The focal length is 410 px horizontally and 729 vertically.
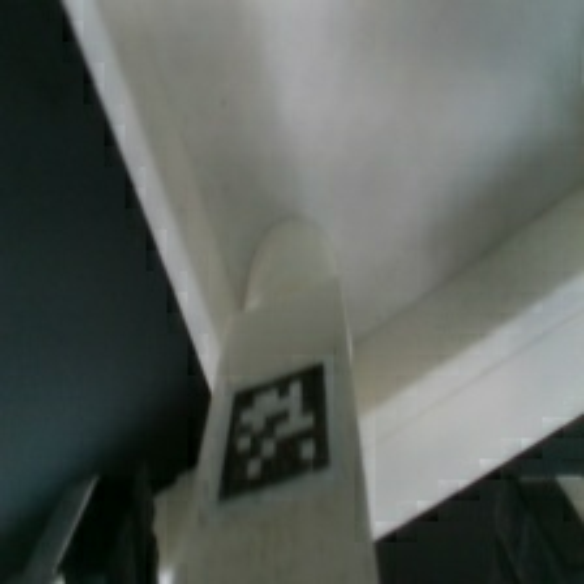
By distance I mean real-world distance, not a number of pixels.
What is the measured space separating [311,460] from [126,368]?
103mm

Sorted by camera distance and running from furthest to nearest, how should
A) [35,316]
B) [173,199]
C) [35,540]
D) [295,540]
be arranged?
[35,540] > [35,316] > [173,199] > [295,540]

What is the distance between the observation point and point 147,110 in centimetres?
11.4

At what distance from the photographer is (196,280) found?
0.386 ft

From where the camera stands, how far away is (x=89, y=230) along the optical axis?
0.463ft

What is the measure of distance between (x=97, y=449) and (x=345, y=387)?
0.396ft

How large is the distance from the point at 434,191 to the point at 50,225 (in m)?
0.130

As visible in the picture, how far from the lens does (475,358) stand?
0.124 meters

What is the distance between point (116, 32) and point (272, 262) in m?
0.055

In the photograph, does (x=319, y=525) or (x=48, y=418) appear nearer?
(x=319, y=525)

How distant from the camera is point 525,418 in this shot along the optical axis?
12.6 centimetres

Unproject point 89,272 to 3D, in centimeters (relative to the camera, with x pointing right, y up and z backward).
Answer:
(-7.2, 0.3, -14.5)

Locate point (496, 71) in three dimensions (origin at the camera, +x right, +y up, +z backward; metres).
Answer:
(0.063, 0.038, -0.130)

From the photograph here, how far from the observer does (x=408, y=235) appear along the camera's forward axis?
14.3cm

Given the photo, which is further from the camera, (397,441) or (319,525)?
(397,441)

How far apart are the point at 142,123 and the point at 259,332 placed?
44 millimetres

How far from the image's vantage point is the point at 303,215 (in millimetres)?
141

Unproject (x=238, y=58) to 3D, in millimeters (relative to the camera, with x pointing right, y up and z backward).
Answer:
(-18, 40, -128)

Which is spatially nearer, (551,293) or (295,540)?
(295,540)

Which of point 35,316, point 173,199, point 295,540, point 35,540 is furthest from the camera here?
point 35,540

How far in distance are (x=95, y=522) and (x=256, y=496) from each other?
2.9 cm

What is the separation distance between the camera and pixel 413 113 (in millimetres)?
133

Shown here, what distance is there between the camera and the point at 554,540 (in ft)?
0.229
